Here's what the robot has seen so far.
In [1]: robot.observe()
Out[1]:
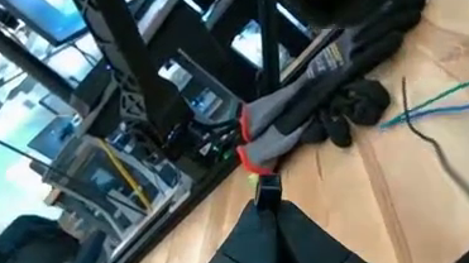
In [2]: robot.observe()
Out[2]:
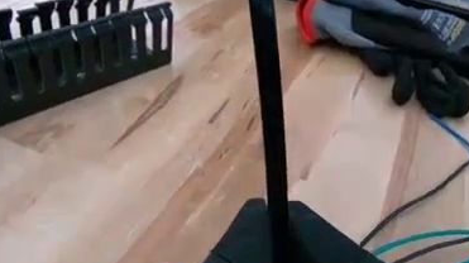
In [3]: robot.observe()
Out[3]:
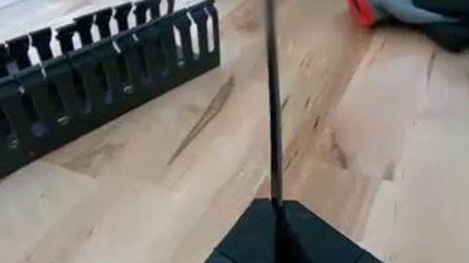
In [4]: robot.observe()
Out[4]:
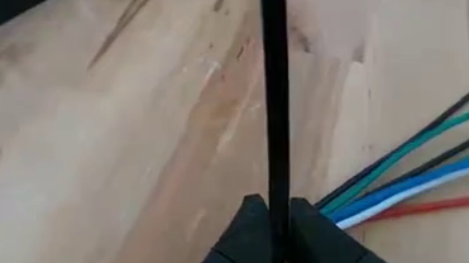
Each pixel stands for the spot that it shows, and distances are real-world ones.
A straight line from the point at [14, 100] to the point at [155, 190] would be 2.9 inches long.
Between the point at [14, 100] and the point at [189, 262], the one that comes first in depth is the point at [189, 262].
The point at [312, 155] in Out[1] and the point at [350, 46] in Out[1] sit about 5.0 inches from each other.
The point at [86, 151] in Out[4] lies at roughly 5.6 inches from the camera.
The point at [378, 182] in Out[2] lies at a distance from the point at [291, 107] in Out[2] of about 3.4 inches.
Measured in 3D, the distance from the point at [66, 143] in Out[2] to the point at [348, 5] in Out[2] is 12.1 inches.
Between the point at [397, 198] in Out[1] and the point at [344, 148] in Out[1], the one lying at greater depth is the point at [344, 148] in Out[1].
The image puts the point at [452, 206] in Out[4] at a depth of 4.9 inches.
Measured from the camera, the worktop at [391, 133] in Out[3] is 9.1 inches away.
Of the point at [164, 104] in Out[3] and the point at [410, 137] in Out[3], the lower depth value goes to the point at [410, 137] in Out[3].
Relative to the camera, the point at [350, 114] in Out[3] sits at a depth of 9.8 inches.
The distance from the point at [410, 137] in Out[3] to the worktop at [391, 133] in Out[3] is 0.4 inches.
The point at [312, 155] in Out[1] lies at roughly 15.3 inches from the camera.
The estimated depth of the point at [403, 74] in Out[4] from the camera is 6.6 inches.
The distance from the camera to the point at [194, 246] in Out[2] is 7.5 inches.
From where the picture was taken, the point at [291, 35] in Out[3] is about 13.6 inches away.
